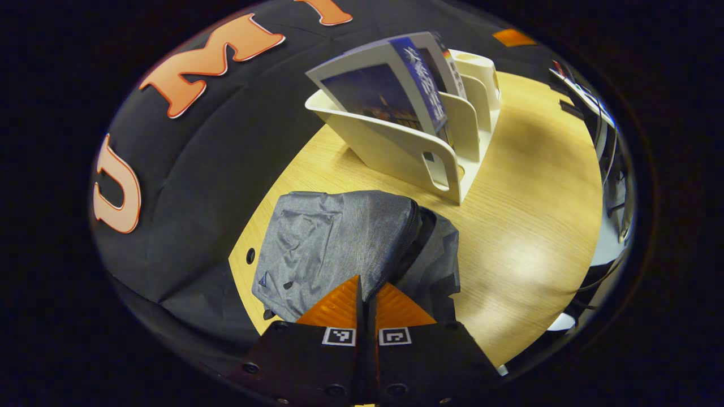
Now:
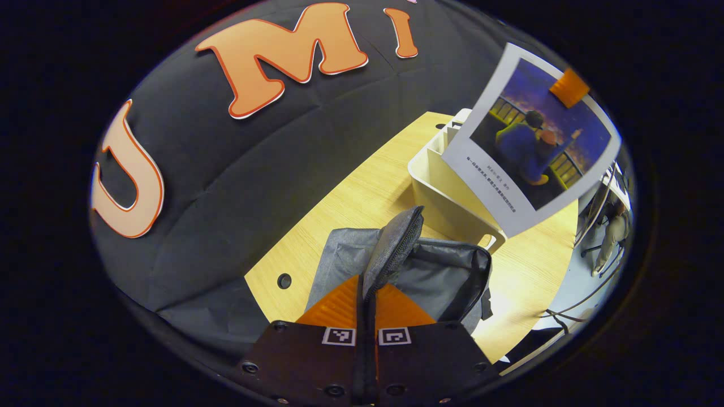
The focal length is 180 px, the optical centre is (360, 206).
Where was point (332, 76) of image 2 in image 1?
[249, 60]
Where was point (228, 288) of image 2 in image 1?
[218, 271]
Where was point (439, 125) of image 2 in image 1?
hidden
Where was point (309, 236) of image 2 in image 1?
[270, 207]
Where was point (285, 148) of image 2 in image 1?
[223, 128]
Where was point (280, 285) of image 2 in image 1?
[248, 260]
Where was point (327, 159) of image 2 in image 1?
[271, 129]
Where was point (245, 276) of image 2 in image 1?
[229, 258]
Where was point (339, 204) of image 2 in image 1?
[294, 171]
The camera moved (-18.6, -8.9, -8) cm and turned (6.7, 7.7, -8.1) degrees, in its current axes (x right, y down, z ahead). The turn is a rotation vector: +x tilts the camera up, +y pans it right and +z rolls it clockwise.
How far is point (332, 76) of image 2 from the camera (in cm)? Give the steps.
In image 1: (249, 60)
Lens distortion: too large to triangulate
Estimated depth ≈ 32.7 cm
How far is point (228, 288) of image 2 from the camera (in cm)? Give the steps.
In image 1: (218, 271)
Lens distortion: too large to triangulate
Estimated depth ≈ 44.9 cm
